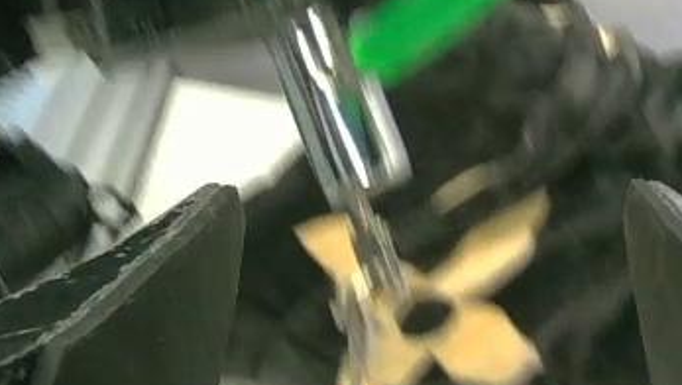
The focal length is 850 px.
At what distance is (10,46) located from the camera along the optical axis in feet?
1.140

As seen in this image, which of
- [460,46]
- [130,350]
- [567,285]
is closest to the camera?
[130,350]

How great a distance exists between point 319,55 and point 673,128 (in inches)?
14.42

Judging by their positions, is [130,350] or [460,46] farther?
[460,46]

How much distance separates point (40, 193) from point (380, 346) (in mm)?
204

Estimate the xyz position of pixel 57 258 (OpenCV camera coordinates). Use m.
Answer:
(-0.150, 0.034, 0.483)

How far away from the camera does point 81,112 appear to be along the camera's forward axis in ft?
2.321

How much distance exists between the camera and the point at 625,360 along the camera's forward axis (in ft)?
1.538

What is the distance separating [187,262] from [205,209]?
0.015m

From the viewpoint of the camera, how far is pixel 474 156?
503 millimetres

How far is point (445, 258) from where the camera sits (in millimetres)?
483

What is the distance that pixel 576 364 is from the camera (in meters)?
0.478

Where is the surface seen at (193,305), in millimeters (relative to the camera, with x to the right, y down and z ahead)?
(-19, 15, 120)

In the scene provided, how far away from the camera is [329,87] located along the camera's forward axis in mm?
187

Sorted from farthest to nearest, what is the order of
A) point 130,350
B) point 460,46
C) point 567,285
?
point 460,46 > point 567,285 > point 130,350

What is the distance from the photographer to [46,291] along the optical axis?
103 mm

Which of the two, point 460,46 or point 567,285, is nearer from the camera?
point 567,285

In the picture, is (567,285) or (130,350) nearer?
(130,350)

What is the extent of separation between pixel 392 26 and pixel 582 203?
0.334m

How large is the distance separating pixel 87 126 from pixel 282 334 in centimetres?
27.8

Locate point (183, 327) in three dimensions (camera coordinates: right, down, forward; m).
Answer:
(-0.020, 0.017, 0.117)

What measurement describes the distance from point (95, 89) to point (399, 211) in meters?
0.350

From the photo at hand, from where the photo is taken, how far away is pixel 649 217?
0.417 feet
